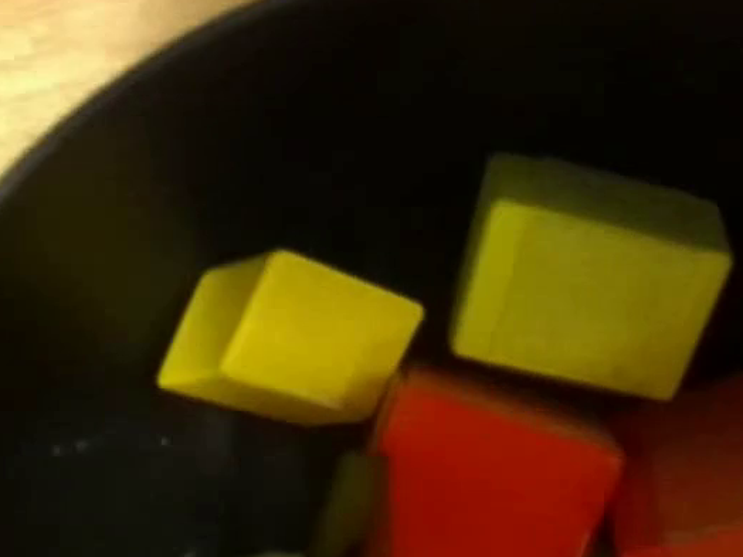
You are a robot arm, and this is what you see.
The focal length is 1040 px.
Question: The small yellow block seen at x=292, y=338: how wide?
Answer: About 3.2cm across.

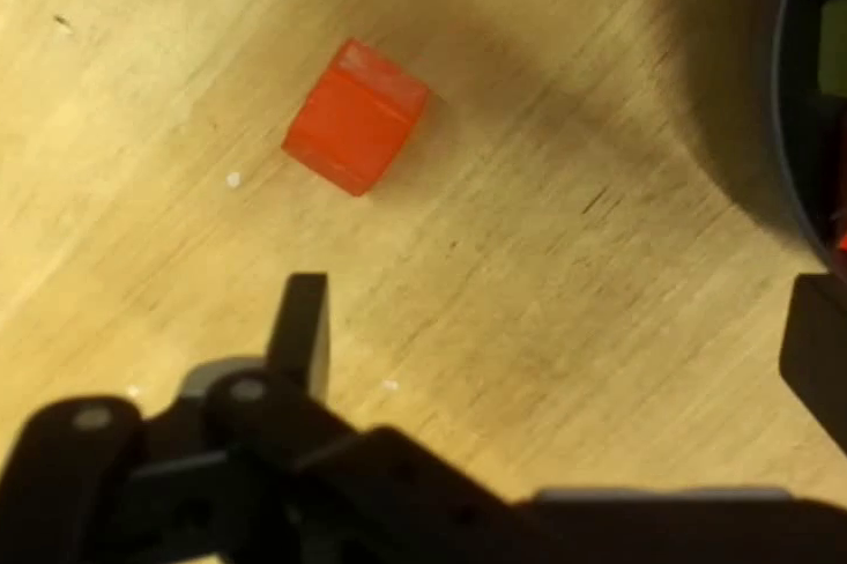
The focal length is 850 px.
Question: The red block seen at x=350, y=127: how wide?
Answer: About 2.9cm across.

